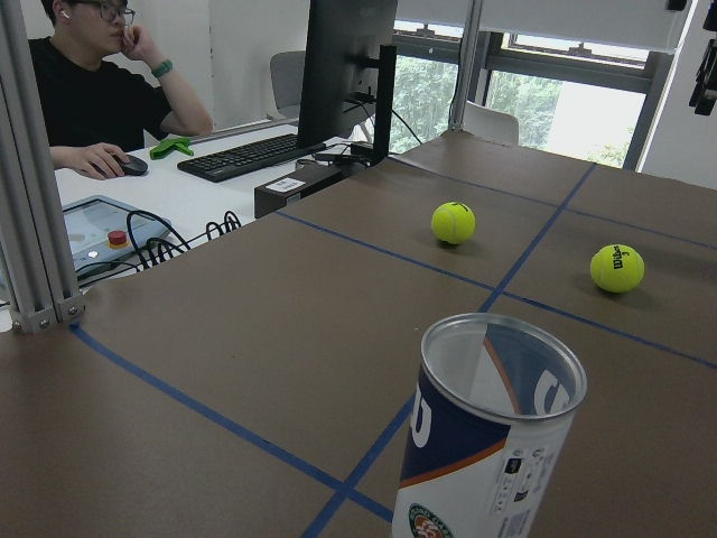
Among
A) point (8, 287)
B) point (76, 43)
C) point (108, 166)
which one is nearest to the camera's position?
point (8, 287)

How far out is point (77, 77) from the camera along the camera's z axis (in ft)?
4.77

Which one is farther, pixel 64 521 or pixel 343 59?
pixel 343 59

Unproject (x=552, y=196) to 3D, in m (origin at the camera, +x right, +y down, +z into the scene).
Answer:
(0.402, -0.154, 1.077)

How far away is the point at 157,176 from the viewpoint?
1257 mm

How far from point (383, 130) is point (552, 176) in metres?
0.42

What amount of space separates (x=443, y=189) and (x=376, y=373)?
1.944ft

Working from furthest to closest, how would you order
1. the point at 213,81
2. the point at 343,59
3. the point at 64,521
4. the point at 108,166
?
the point at 213,81 → the point at 108,166 → the point at 343,59 → the point at 64,521

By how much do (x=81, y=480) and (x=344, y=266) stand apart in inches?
16.80

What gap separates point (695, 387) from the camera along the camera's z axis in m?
0.58

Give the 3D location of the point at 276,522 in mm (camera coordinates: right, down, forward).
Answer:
(-62, 189, 391)

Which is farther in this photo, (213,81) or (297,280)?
(213,81)

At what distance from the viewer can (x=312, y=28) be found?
99.7 cm

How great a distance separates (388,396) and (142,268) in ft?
1.71

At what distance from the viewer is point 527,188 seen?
1.10 metres

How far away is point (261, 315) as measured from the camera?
0.62 m

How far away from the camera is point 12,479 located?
402mm

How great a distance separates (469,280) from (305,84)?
0.56 metres

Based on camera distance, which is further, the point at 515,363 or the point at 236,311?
the point at 236,311

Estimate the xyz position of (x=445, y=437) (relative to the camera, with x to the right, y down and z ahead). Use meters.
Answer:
(0.040, 0.077, 0.239)

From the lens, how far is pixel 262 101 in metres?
2.63

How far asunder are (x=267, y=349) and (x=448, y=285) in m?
0.28

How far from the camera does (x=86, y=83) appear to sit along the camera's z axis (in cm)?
147.1
